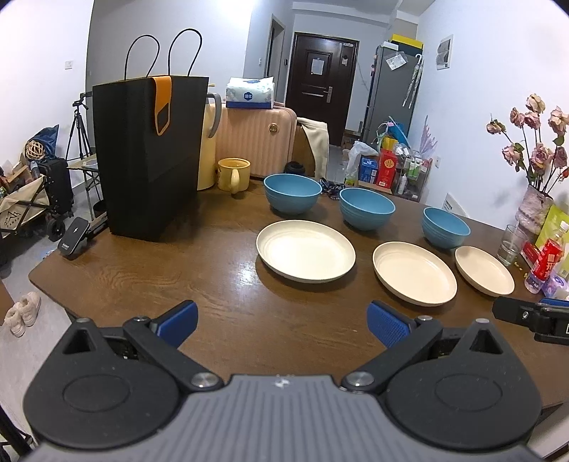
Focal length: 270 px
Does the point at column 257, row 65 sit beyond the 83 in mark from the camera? Yes.
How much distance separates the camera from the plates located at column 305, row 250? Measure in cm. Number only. 55
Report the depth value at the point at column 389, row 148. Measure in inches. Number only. 101
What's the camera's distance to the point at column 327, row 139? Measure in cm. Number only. 102
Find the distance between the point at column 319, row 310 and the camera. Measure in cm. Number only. 42
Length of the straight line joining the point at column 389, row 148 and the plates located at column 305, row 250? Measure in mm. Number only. 2476
